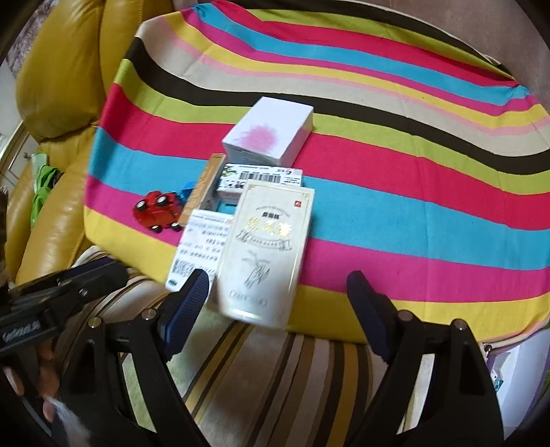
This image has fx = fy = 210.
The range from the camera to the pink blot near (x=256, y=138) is 0.20 meters.
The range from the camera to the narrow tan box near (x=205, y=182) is 0.18 meters.
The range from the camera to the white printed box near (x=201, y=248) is 0.14 meters.
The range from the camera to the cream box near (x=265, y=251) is 0.13 meters.
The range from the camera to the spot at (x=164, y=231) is 0.20 meters.
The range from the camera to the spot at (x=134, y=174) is 0.24 meters.
